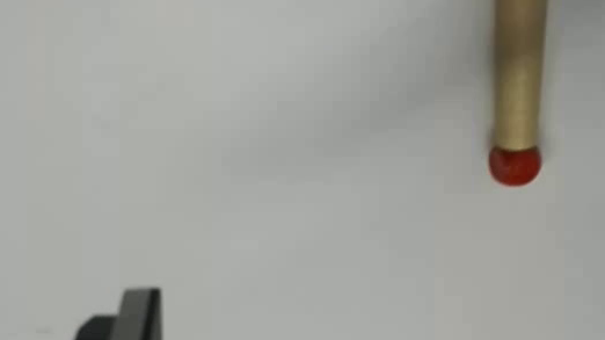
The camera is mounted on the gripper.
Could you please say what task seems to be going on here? The task isn't clear from this photo, as the visible part of the gripper isn't touching or holding anything.
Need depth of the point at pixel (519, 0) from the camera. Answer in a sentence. The picture puts the point at pixel (519, 0) at a depth of 232 millimeters.
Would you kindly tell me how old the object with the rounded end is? I'm sorry, but I can't tell its age from the photo.
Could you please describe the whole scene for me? The photo shows a mostly bare, pale grey surface with soft shadows. A tan, stick-like object with a rounded red end comes in from the top right, and part of a dark gripper shows at the bottom left.
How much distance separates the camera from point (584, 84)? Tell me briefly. Point (584, 84) appears at a camera distance of 246 millimeters.
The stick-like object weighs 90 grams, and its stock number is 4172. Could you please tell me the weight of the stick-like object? The stick-like object weighs 90 grams.
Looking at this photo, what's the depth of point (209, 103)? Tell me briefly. Point (209, 103) appears at a camera distance of 272 millimeters.
